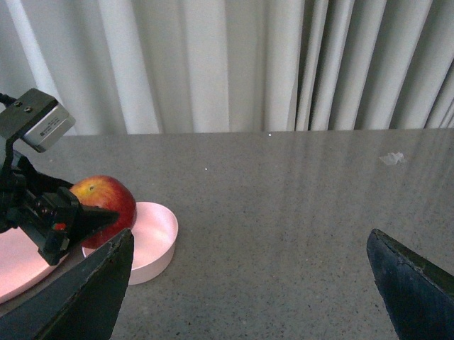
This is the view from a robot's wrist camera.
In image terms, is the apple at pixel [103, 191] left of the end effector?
yes
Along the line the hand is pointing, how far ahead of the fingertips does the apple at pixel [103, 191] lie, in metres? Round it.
0.19 metres
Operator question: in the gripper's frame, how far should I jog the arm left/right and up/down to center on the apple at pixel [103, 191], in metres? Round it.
0.15 metres left and 0.11 metres down
